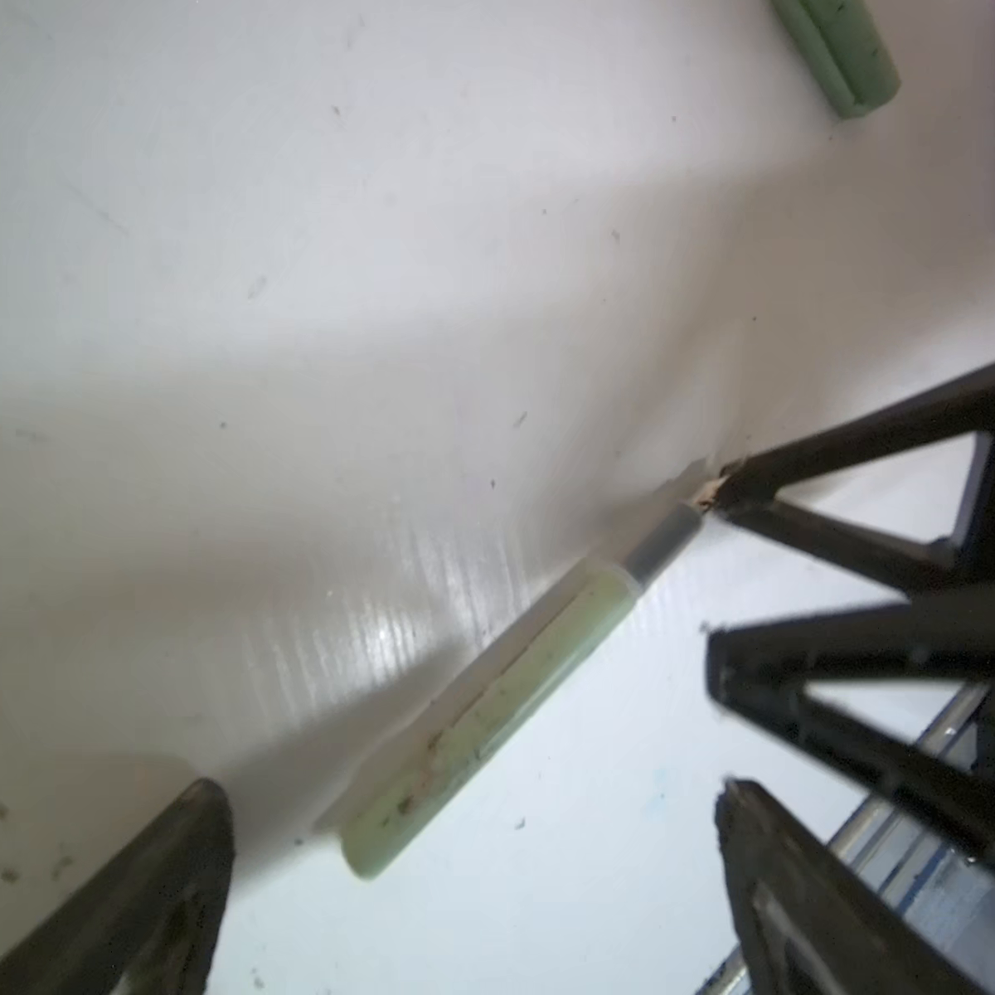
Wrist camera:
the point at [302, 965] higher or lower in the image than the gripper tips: lower
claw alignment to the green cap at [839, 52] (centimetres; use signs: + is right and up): +10.3, +12.2
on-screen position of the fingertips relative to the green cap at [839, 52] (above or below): below
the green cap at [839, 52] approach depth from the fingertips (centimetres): 12.8
